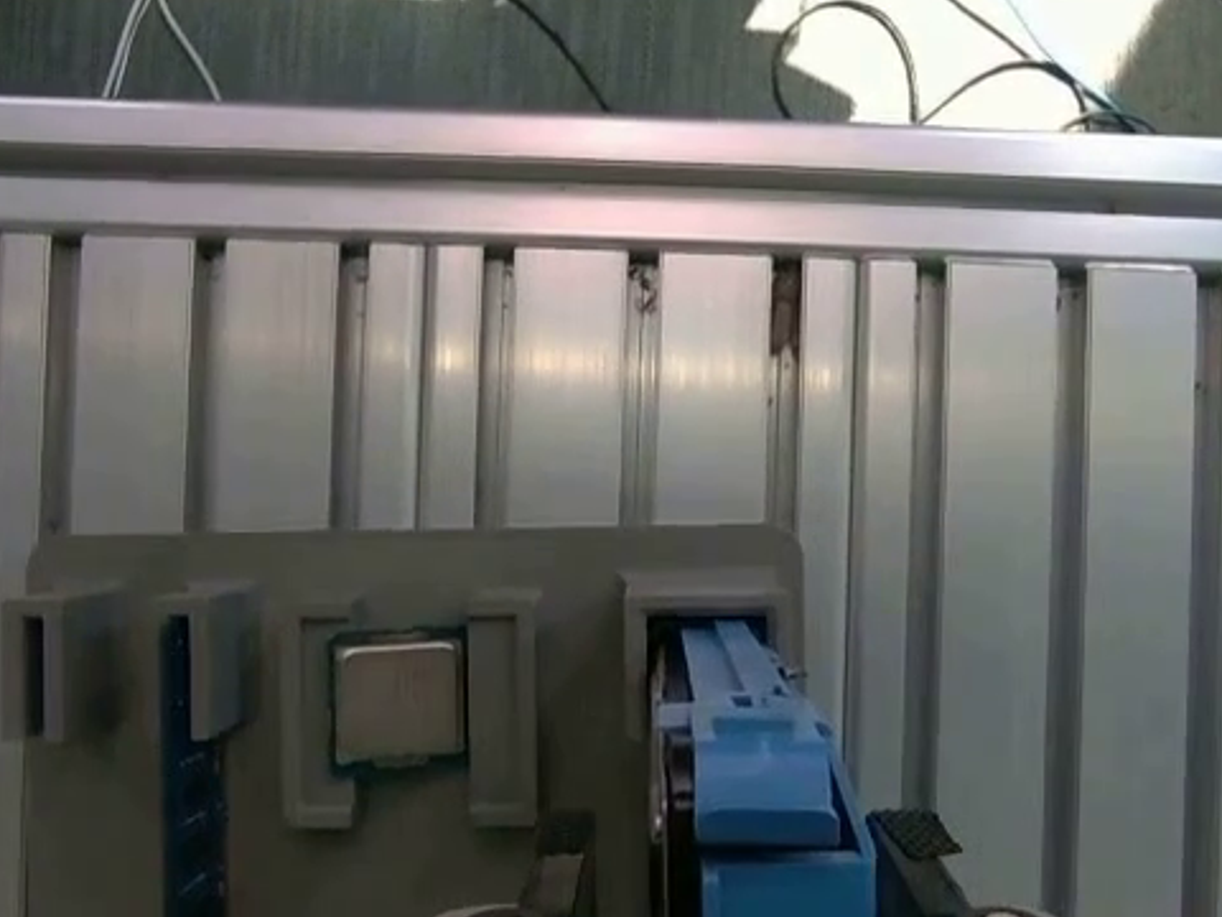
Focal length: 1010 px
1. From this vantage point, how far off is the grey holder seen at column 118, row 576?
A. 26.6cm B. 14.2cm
A
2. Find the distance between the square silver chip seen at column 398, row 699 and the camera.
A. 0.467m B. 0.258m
B
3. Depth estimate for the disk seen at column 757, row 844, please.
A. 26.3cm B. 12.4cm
B
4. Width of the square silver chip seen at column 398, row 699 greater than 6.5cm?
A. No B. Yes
A
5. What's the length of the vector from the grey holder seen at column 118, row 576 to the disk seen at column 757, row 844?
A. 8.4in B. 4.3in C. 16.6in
A
